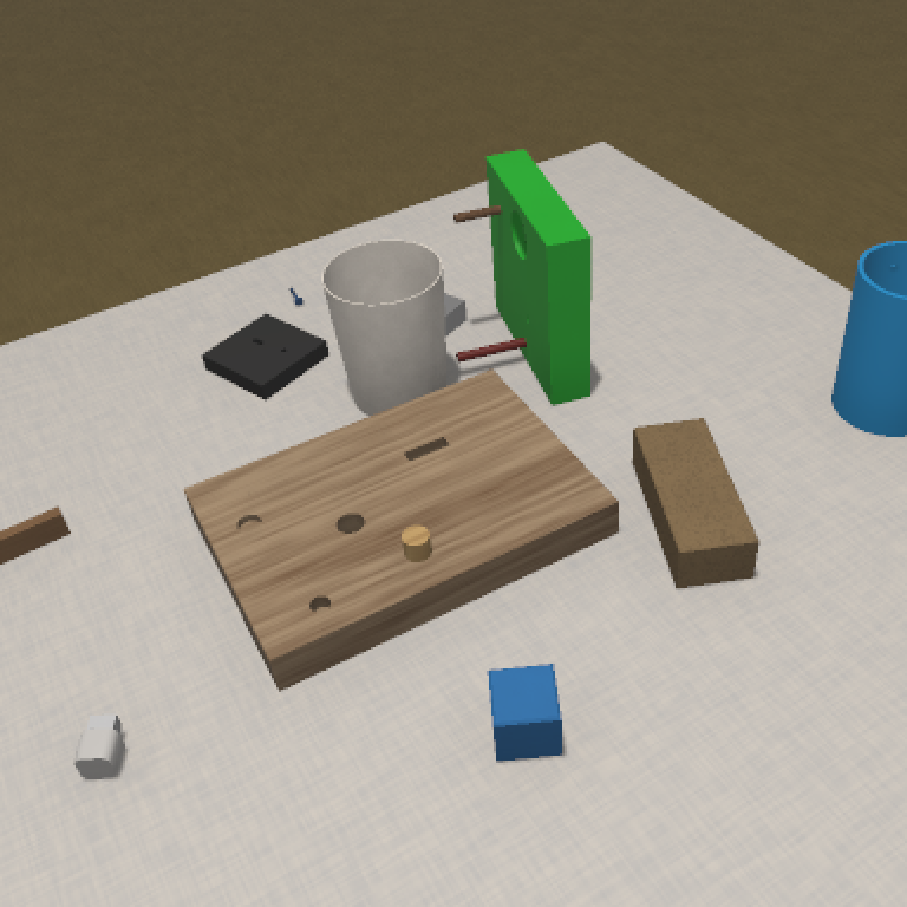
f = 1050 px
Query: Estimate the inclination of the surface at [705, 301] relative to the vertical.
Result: about 90 degrees
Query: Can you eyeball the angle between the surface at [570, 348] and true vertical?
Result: about 0 degrees
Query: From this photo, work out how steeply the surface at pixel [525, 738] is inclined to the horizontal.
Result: about 90 degrees
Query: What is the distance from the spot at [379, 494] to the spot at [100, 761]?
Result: about 21.1 centimeters
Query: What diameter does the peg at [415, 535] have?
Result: about 1.6 centimeters
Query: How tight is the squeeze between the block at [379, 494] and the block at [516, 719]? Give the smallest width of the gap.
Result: about 6.8 centimeters
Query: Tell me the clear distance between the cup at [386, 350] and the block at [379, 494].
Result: about 1.1 centimeters
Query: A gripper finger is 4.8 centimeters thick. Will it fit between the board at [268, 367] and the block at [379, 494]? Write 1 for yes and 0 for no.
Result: 1
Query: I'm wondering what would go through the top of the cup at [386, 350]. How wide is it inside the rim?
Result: about 7.7 centimeters
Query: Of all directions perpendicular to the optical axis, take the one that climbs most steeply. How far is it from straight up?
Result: about 42 degrees
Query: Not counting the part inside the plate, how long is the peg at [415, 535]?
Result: about 1.3 centimeters
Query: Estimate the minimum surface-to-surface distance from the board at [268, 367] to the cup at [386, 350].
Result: about 3.9 centimeters
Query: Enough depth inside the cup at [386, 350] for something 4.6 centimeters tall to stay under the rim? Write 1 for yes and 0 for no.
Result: 1
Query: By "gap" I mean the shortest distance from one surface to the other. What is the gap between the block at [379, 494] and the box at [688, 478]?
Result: about 2.2 centimeters
